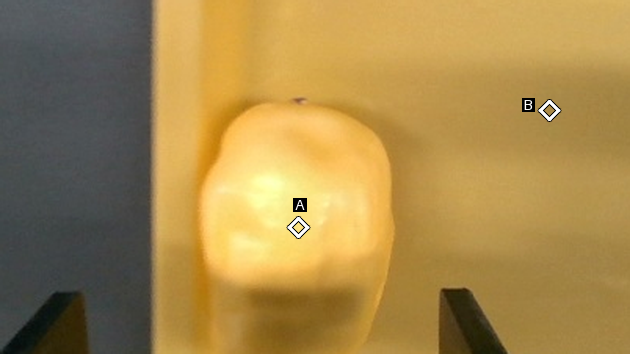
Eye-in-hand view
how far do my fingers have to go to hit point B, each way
96 millimeters right, then 54 millimeters up, then 53 millimeters forward
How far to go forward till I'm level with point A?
around 19 millimeters
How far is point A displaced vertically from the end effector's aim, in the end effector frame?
23 millimeters up
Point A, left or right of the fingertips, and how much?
9 millimeters right
